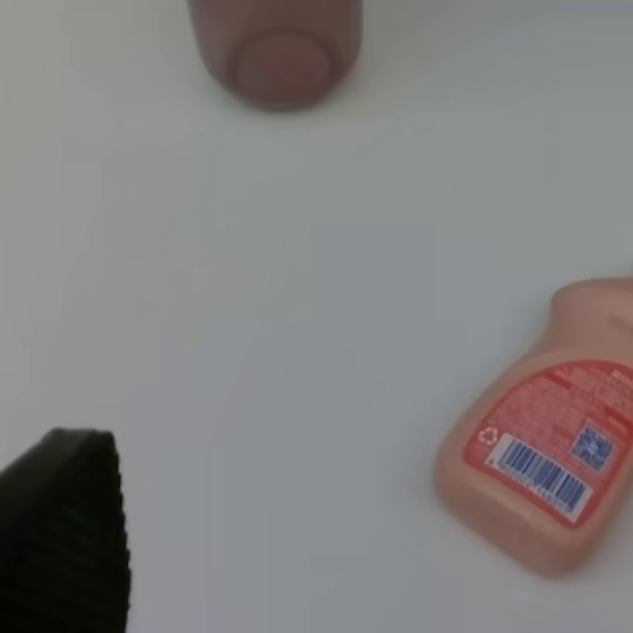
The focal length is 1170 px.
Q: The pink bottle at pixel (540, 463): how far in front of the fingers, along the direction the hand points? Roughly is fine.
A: about 19cm
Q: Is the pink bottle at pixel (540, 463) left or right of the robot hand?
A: right
